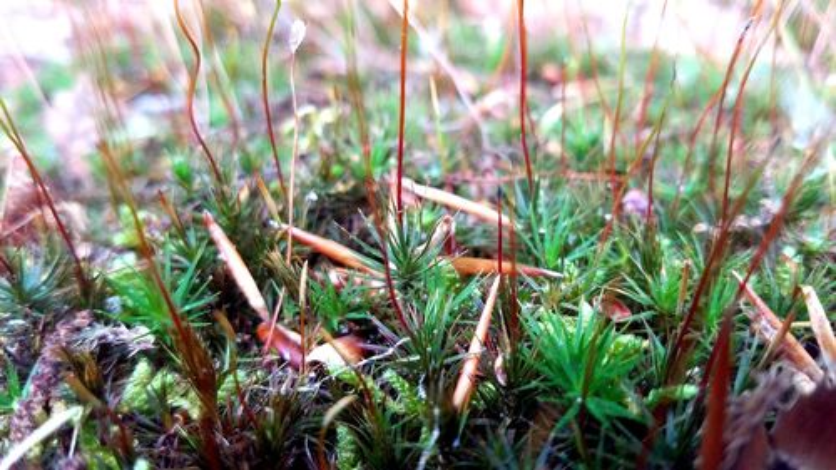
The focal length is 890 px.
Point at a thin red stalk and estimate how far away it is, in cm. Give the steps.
Pixel: (758, 251)
Edge pixels: (672, 362), (816, 149)
Size in the image = sqrt((816 - 672)**2 + (362 - 149)**2) = 257 px
Real size ~ 2.7 cm
Distance from the camera = focal length * real size / size in the image = 890 * 2.7 / 257 = 9.4 cm
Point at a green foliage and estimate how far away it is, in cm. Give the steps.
Pixel: (586, 363)
Edge pixels: (540, 315), (639, 418)
Size in the image = sqrt((639 - 540)**2 + (418 - 315)**2) = 143 px
Real size ~ 1.6 cm
Distance from the camera = focal length * real size / size in the image = 890 * 1.6 / 143 = 10.0 cm
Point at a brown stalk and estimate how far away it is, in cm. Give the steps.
Pixel: (183, 332)
Edge pixels: (106, 144), (219, 465)
Size in the image = sqrt((219 - 106)**2 + (465 - 144)**2) = 340 px
Real size ~ 3.8 cm
Distance from the camera = focal length * real size / size in the image = 890 * 3.8 / 340 = 9.9 cm
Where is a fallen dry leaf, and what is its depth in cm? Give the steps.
Pixel: (254, 296)
Edge pixels: (204, 213), (298, 365)
Size in the image = sqrt((298 - 204)**2 + (365 - 213)**2) = 179 px
Real size ~ 2.3 cm
Distance from the camera = focal length * real size / size in the image = 890 * 2.3 / 179 = 11.4 cm
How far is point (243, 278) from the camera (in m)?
0.122
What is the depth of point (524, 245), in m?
0.127
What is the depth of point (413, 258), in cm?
11.6
